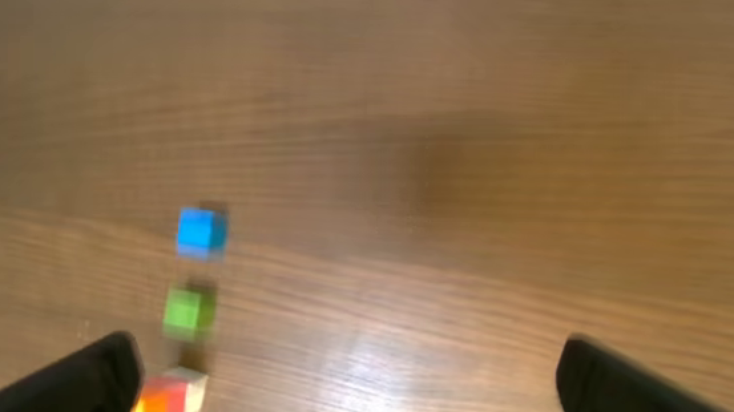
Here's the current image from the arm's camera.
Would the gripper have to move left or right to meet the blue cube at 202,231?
left

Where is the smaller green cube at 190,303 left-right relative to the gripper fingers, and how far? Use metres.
left 0.124 m

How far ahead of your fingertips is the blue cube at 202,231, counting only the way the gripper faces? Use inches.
8.4 in

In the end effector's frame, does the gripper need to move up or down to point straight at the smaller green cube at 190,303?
down

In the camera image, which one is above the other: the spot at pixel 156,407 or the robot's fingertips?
the robot's fingertips

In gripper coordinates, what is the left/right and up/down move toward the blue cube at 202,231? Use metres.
left 0.114 m, down 0.090 m

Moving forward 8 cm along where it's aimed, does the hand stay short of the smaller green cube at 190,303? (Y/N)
Y

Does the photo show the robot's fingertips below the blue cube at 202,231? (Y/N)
Y

